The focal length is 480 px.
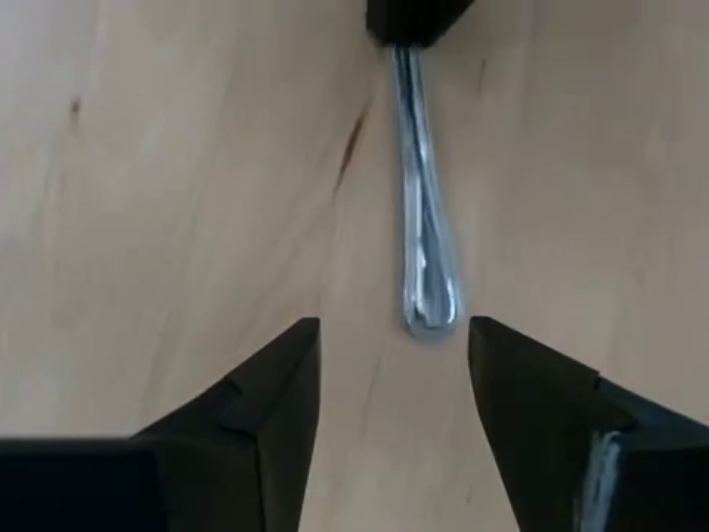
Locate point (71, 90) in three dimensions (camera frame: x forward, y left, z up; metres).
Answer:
(0.146, 0.088, 0.054)

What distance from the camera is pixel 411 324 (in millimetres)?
148

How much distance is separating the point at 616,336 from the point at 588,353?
0.011 m

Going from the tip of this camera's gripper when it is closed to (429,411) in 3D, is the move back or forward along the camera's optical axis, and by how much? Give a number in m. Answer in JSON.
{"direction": "forward", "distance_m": 0.037}

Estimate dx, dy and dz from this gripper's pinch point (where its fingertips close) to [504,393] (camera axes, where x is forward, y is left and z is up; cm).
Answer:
(-2.2, -1.8, -0.5)

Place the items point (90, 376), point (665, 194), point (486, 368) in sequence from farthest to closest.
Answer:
point (665, 194) → point (90, 376) → point (486, 368)

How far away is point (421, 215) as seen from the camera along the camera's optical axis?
0.498 ft

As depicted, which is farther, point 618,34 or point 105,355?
point 618,34

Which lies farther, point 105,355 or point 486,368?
point 105,355

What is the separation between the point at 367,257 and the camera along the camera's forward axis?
0.149m

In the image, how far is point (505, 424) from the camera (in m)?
0.087

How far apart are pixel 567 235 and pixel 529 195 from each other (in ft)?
0.059

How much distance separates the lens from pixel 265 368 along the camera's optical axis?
0.078m

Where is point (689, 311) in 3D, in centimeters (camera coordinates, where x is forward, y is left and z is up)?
(15.7, -11.0, -1.5)

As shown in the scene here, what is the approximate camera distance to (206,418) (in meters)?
0.062

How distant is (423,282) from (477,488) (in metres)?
0.065

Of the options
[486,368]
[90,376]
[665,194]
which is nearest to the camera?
[486,368]

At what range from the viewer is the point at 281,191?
149 mm

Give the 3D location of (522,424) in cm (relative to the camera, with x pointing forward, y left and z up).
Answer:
(8.1, -2.8, -2.7)

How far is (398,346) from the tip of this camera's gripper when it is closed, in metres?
0.039

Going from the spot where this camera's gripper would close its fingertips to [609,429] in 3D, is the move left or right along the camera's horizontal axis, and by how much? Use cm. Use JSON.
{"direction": "right", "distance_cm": 2.3}

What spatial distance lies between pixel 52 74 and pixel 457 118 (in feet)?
0.420

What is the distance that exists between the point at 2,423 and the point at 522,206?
169 mm

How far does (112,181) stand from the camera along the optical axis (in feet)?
0.474

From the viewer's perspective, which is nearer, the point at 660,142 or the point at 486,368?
the point at 486,368

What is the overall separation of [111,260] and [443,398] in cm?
10.9

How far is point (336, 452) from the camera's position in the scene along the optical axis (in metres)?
0.143
